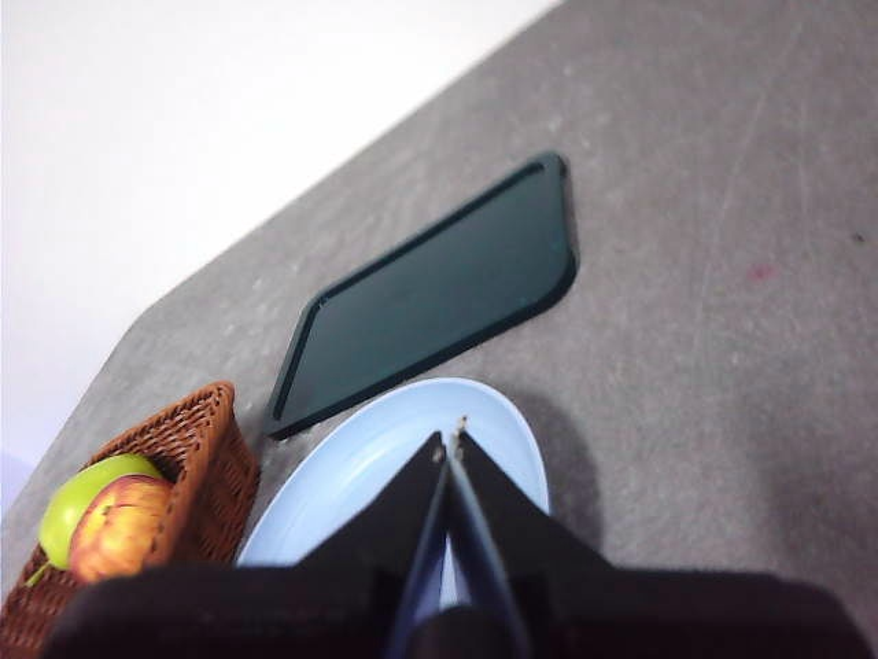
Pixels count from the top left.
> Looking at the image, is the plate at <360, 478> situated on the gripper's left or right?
Left.
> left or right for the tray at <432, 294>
Left.
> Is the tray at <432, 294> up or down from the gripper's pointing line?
Down.
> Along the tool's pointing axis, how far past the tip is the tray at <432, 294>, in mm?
300 mm.
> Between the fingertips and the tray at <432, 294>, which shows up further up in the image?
The tray at <432, 294>.
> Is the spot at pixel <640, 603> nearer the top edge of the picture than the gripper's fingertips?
No.
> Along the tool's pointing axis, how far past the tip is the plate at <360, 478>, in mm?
179 mm.
